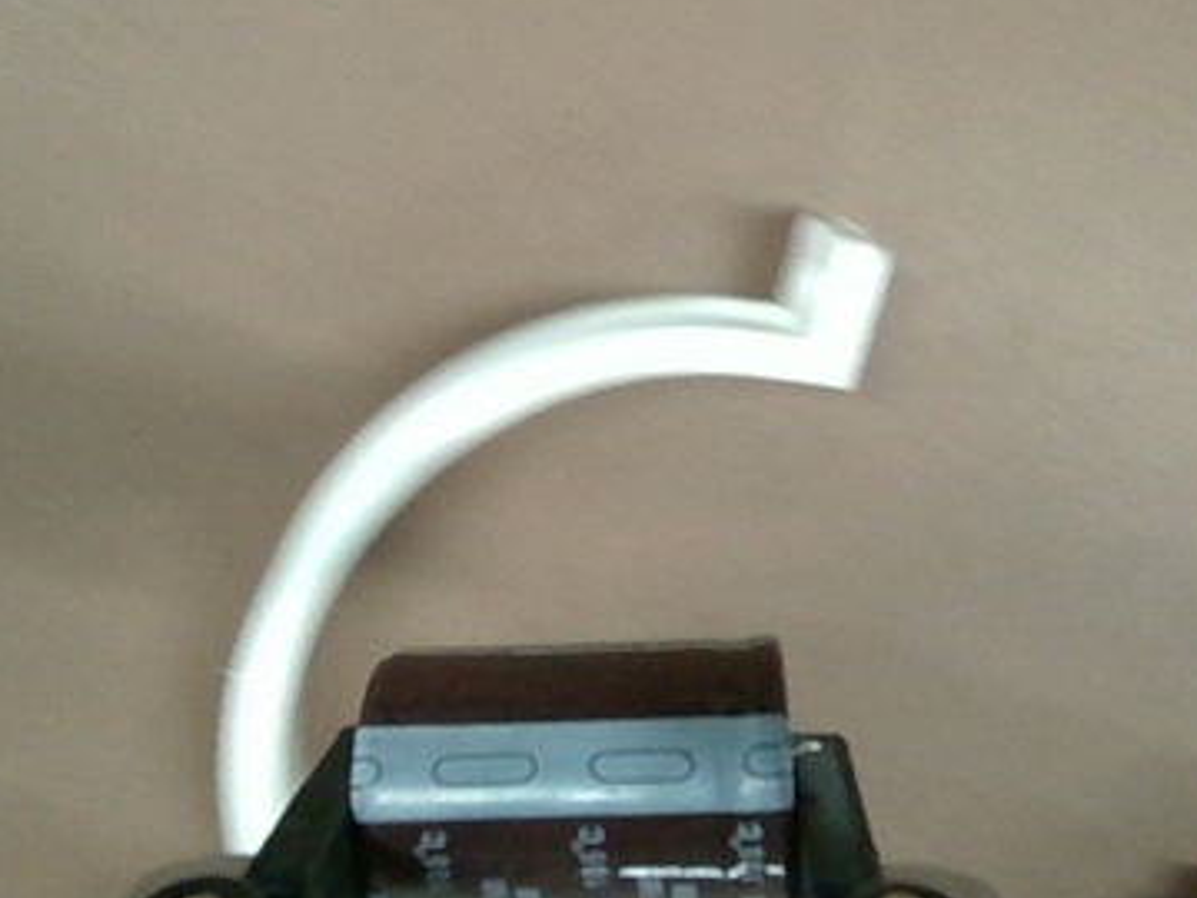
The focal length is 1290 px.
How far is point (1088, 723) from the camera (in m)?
0.268
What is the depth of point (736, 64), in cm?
23.3
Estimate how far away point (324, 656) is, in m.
0.236
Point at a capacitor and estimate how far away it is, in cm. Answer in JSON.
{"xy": [566, 779], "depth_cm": 13.6}
